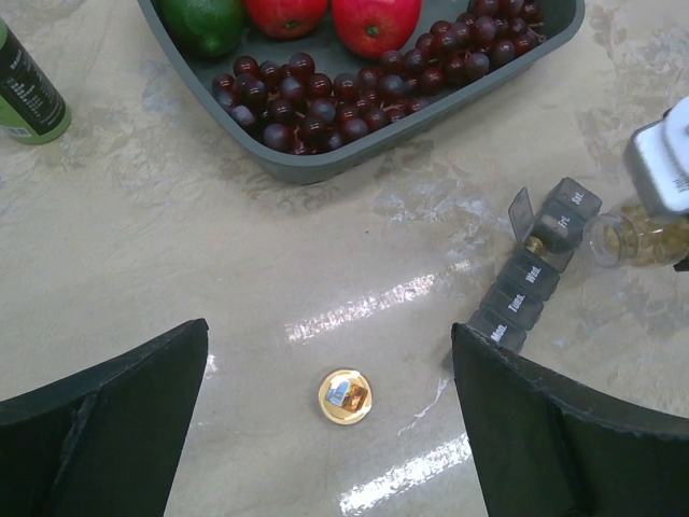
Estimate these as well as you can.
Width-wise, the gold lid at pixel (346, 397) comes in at 0.036 meters.
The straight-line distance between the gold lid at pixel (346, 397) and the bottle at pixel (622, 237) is 0.208 meters.
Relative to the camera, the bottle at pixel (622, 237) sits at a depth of 0.263 meters.
